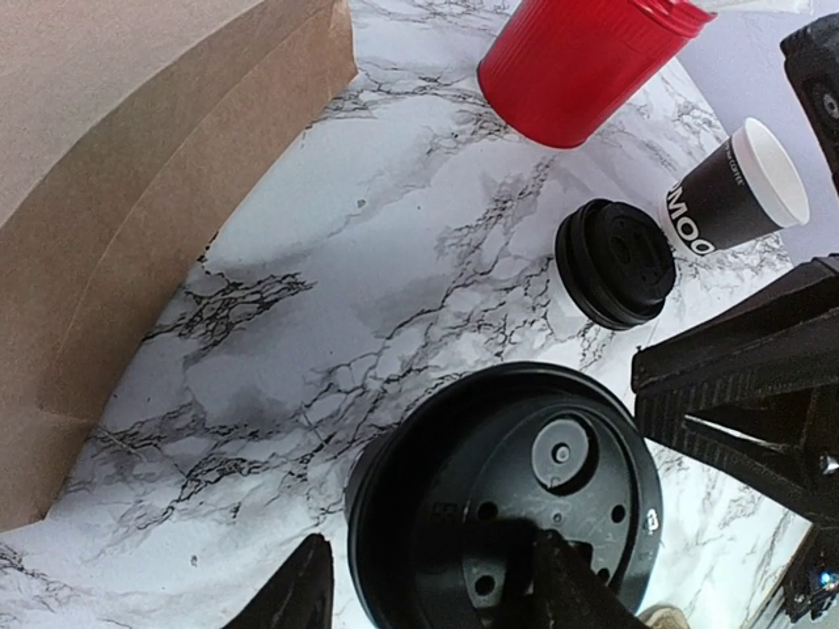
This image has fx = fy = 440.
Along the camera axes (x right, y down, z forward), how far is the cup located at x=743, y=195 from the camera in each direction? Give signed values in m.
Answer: (0.221, -0.089, 0.247)
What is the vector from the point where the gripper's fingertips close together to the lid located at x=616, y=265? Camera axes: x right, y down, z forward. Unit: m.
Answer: (0.112, -0.088, 0.154)
